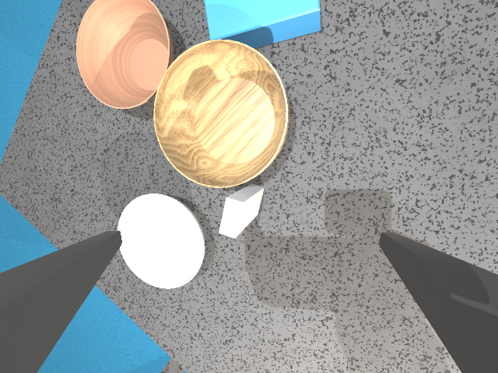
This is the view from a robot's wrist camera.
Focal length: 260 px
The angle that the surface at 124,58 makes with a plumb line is 36°.
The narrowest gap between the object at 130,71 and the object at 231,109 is 0.4 cm.
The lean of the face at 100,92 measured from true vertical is 22°.
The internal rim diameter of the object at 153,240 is 12.6 cm.
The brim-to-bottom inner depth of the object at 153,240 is 3.8 cm.
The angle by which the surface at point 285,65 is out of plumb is 90°.
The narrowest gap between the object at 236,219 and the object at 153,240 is 4.7 cm.
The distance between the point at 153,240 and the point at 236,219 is 19.1 cm.
